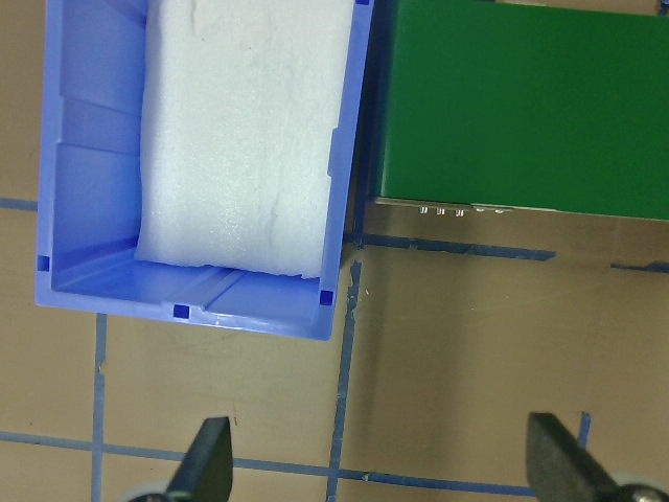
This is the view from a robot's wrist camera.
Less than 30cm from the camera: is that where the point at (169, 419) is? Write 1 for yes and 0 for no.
0

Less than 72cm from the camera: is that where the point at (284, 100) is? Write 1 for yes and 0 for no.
1

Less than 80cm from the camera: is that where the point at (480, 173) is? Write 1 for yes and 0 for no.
1

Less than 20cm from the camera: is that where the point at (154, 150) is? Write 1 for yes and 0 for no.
0

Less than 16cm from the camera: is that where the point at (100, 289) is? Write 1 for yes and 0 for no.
0

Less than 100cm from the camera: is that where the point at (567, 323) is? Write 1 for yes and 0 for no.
1

